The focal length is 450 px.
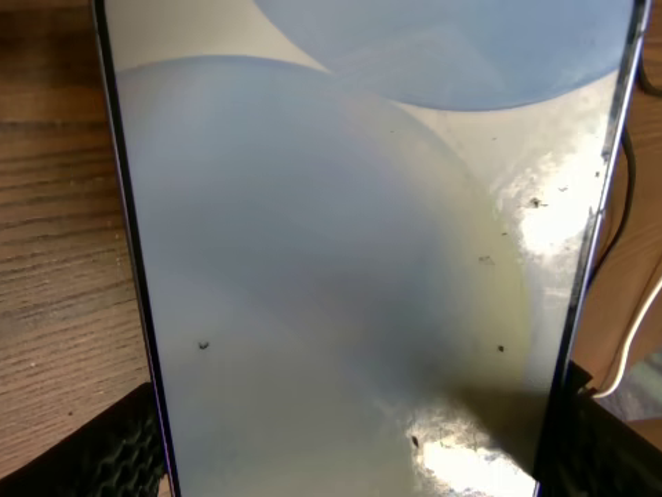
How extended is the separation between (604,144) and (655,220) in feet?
1.431

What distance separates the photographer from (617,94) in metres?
0.066

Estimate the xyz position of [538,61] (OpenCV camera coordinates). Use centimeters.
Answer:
(3.0, -2.7, 6.4)

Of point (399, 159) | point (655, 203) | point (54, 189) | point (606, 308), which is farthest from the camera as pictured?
point (606, 308)

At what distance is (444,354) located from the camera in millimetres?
77

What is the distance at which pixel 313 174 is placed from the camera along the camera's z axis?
0.066m

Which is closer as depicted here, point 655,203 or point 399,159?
point 399,159

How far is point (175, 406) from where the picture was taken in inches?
2.97

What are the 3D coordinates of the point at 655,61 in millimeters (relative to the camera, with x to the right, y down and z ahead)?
(216, -124, 293)

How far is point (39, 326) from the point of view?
154mm

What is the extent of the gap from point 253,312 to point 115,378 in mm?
138

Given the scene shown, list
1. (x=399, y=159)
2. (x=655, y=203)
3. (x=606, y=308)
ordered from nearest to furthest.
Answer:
1. (x=399, y=159)
2. (x=655, y=203)
3. (x=606, y=308)

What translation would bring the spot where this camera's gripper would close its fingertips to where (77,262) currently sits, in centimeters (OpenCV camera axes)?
(-8.6, -2.9, 5.7)

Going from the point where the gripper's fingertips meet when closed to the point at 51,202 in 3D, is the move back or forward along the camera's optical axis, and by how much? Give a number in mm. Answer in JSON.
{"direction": "forward", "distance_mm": 44}

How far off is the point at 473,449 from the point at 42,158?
13.9 cm

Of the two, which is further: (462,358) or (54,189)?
(54,189)

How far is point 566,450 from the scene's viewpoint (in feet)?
0.255

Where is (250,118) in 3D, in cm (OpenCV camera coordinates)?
(-1.1, -1.8, 6.3)

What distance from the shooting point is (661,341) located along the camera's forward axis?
0.634m

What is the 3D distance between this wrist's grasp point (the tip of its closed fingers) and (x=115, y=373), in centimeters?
12.1

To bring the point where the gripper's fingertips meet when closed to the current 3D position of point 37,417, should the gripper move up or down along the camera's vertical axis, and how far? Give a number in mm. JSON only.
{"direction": "down", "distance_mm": 30}

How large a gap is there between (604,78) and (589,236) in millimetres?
25

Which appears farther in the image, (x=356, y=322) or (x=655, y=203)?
(x=655, y=203)

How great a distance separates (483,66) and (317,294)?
0.137 feet

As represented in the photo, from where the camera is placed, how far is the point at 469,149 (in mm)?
67

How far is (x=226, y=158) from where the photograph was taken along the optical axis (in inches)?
2.52
